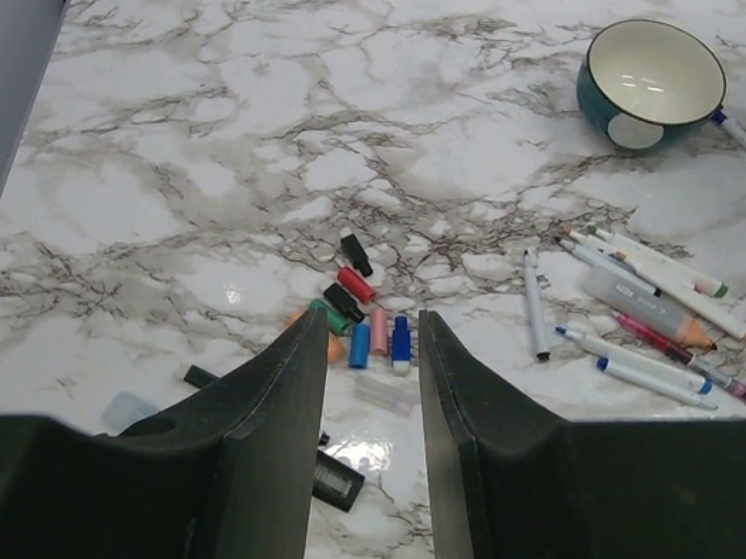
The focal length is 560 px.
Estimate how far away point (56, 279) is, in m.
0.408
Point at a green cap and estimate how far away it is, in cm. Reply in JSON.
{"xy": [340, 325], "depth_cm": 39.0}
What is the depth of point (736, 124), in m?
0.506
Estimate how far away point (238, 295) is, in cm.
40.9
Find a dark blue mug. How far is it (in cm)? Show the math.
Location: (651, 83)
Edges: (598, 34), (694, 130)
Size in the image = sqrt((694 - 598)^2 + (130 - 34)^2) = 136 px
Physical size ≈ 11.2 cm
Depth = focal length * physical size / size in the image = 560 * 11.2 / 136 = 46.1 cm
